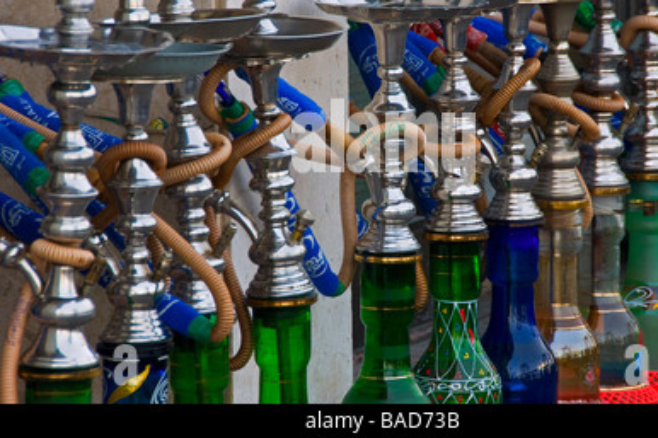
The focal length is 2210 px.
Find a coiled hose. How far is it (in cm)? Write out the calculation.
Pixel: (167, 230)
Edges: (113, 147), (230, 331)
Apparent size = sqrt((230 - 113)^2 + (331 - 147)^2) = 218 px
Real size ≈ 29.3 cm
Distance = focal length * real size / apparent size = 2210 * 29.3 / 218 = 297.0 cm
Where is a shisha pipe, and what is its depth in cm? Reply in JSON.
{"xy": [607, 176], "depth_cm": 367.0}
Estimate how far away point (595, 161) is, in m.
3.675
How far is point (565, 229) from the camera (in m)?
3.521
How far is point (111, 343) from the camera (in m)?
2.888
